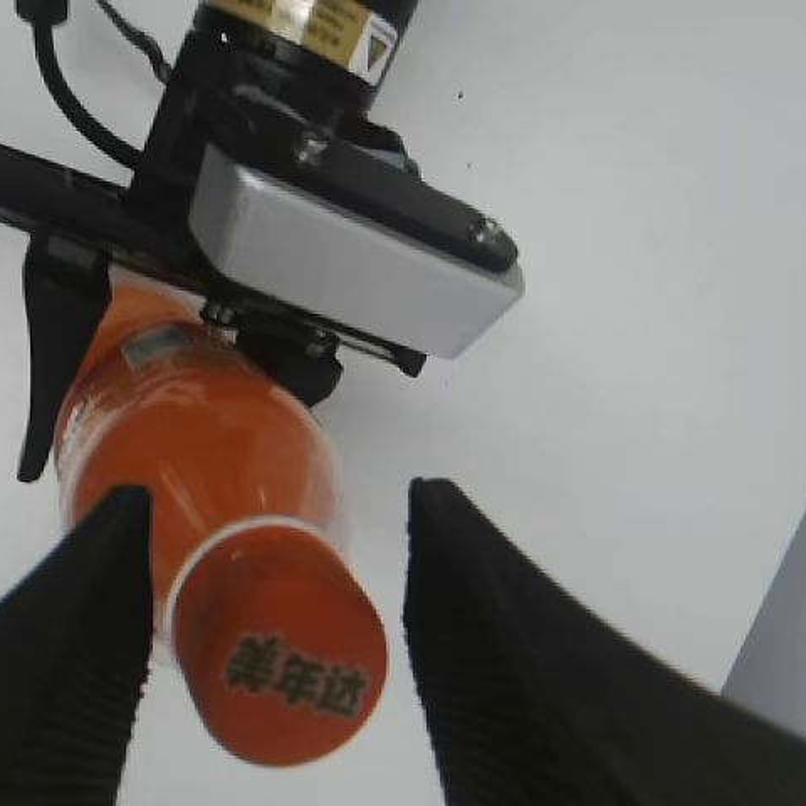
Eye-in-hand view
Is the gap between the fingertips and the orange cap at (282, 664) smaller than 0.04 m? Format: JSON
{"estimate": true}

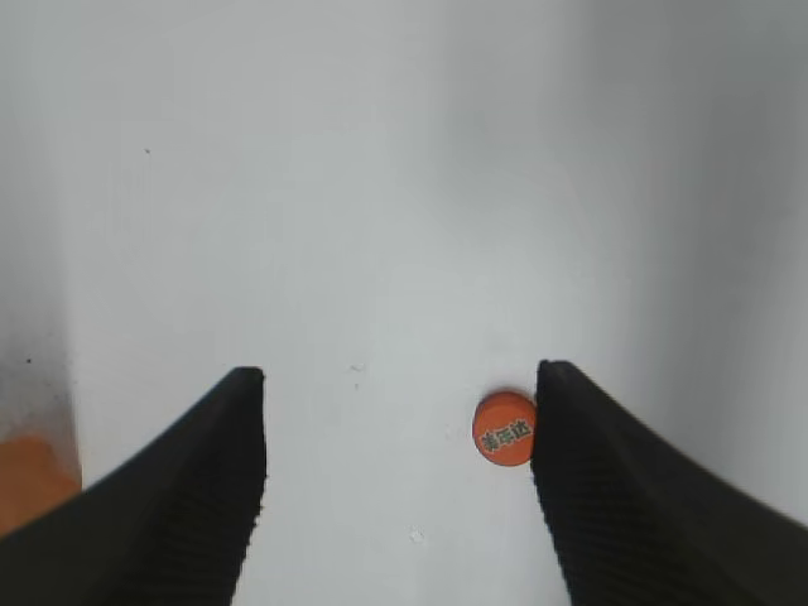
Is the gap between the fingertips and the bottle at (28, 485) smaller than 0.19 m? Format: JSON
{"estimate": false}

